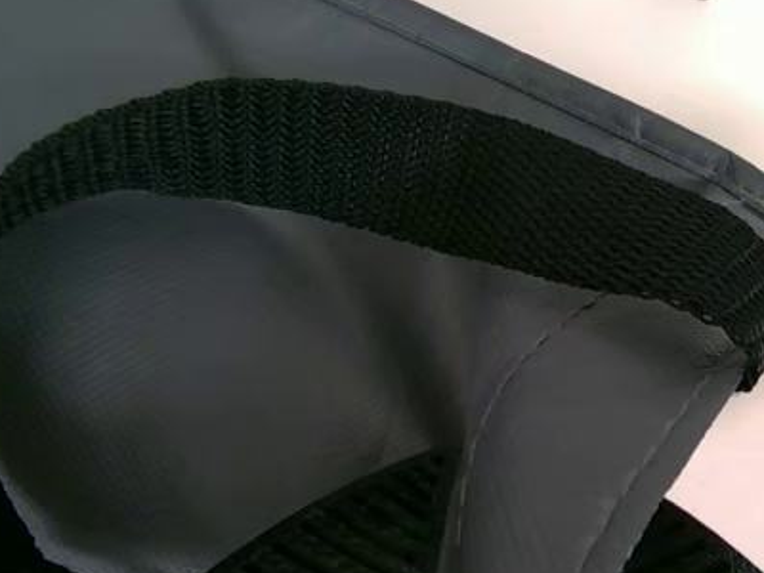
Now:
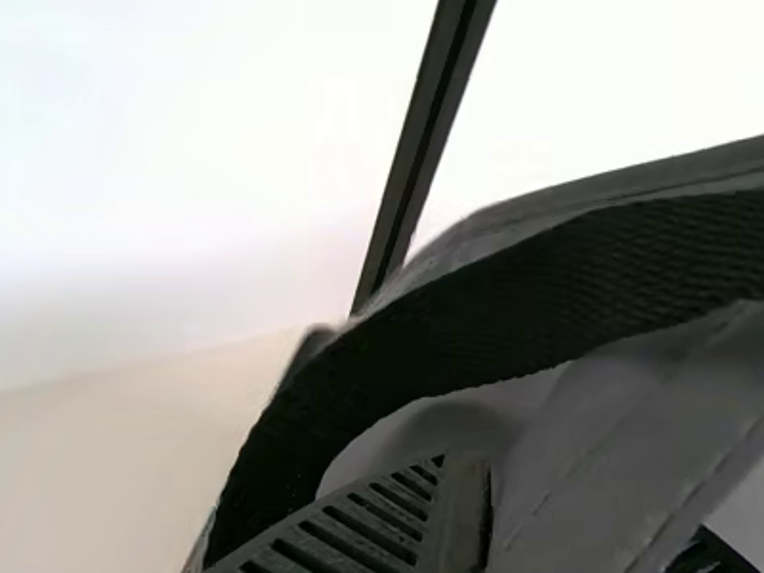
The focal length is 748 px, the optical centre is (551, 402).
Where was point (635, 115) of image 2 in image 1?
out of view
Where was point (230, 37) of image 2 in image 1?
out of view
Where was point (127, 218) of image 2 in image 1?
out of view
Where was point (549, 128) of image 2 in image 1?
out of view
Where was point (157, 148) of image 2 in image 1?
out of view
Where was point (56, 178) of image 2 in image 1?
out of view
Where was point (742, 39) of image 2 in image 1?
out of view
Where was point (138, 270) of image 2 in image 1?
out of view
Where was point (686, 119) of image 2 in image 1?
out of view
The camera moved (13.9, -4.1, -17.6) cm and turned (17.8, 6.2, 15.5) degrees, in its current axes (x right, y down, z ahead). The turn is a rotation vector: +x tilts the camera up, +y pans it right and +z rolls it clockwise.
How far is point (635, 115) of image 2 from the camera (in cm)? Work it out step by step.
In image 1: out of view, so can't triangulate
Estimated depth ≈ 67.8 cm
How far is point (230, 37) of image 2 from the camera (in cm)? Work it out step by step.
In image 1: out of view, so can't triangulate
Estimated depth ≈ 40.6 cm
